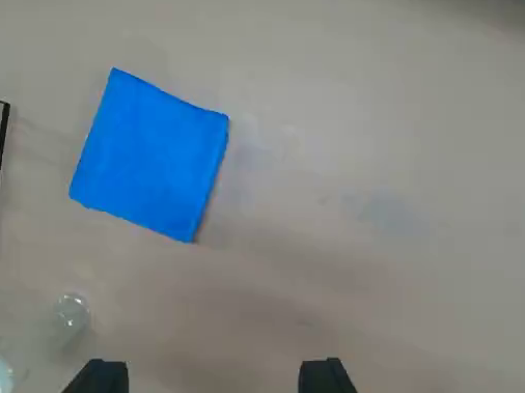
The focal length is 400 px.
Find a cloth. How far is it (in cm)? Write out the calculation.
Location: (154, 147)
Opposite edges: (89, 133), (214, 178)
Apparent size = sqrt((214 - 89)**2 + (178 - 133)**2) = 133 px
Physical size ~ 17.8 cm
Depth = focal length * physical size / apparent size = 400 * 17.8 / 133 = 53.5 cm
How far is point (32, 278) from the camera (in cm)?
61.4
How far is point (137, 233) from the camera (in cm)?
59.5
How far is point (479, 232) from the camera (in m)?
0.573
